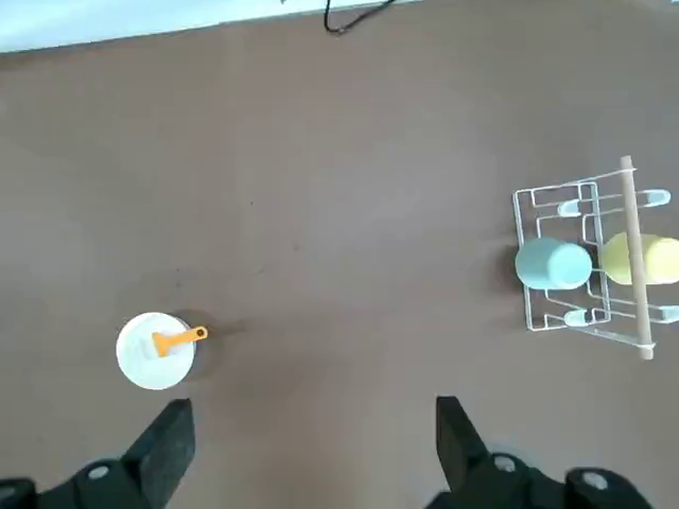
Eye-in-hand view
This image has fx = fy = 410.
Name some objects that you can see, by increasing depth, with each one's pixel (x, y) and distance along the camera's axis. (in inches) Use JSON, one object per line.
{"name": "yellow cup", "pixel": [660, 255], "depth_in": 20.8}
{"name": "blue cup", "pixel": [541, 263], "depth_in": 21.6}
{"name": "white bowl", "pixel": [137, 356], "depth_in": 25.5}
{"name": "orange spatula", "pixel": [162, 343], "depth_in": 25.9}
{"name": "white wire cup rack", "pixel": [579, 203], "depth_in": 26.1}

